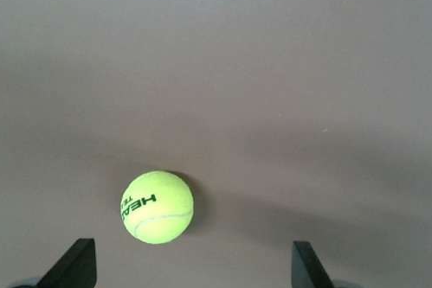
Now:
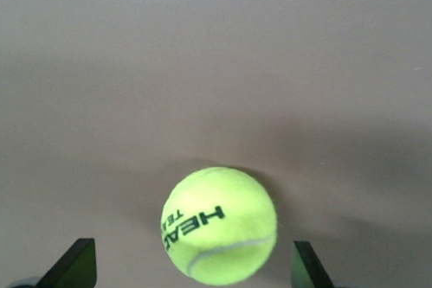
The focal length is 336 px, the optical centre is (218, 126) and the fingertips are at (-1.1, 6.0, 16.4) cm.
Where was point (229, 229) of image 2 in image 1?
[159, 208]
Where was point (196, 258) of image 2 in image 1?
[138, 224]
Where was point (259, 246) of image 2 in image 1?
[177, 219]
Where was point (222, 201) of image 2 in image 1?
[155, 192]
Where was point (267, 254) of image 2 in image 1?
[184, 225]
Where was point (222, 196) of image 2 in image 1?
[156, 189]
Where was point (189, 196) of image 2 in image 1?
[137, 188]
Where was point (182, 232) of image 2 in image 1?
[131, 209]
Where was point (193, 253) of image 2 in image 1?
[137, 222]
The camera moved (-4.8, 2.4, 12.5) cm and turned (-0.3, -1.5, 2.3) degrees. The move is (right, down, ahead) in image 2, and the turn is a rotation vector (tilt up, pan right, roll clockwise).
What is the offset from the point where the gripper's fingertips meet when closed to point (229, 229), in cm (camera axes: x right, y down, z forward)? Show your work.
Same point in image 1: (159, 208)
Lens distortion: small
Corrected for the turn = (159, 208) rotated by (0.3, 1.5, -2.3) degrees = (171, 208)
Parallax in x = 171 - 229 = -58 px
Pixels from centre = 171 - 218 = -47 px
Depth = (focal length × move right - pixels from centre × move ahead) / parallax = (336 × (-4.8) - (-47) × 12.5) / (-58) = (-1612.8 - (-587.5)) / (-58) = -1025.3 / (-58) = 17.7 cm
Right of the camera = (x - centre x) × depth / focal length = (229 - 218) × 17.7 / 336 = 0.6 cm
Down from the camera = (y - centre y) × depth / focal length = (229 - 126) × 17.7 / 336 = 5.4 cm
From the fingertips = (right, down, depth) - fingertips = (0.6, 5.4, 17.7) - (-1.1, 6.0, 16.4) = (1.7, -0.6, 1.3) cm
Between the fingers? maybe
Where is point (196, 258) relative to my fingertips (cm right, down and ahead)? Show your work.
Same point in image 1: (138, 224)
Lens distortion: small
Corrected for the turn = (138, 224) rotated by (0.3, 1.5, -2.3) degrees = (151, 224)
Parallax in x = 151 - 196 = -45 px
Pixels from centre = 151 - 218 = -67 px
Depth = (focal length × move right - pixels from centre × move ahead) / parallax = (336 × (-4.8) - (-67) × 12.5) / (-45) = (-1612.8 - (-837.5)) / (-45) = -775.3 / (-45) = 17.2 cm
Right of the camera = (x - centre x) × depth / focal length = (196 - 218) × 17.2 / 336 = -1.1 cm
Down from the camera = (y - centre y) × depth / focal length = (258 - 126) × 17.2 / 336 = 6.8 cm
From the fingertips = (right, down, depth) - fingertips = (-1.1, 6.8, 17.2) - (-1.1, 6.0, 16.4) = (0.0, 0.8, 0.8) cm
Between the fingers? maybe
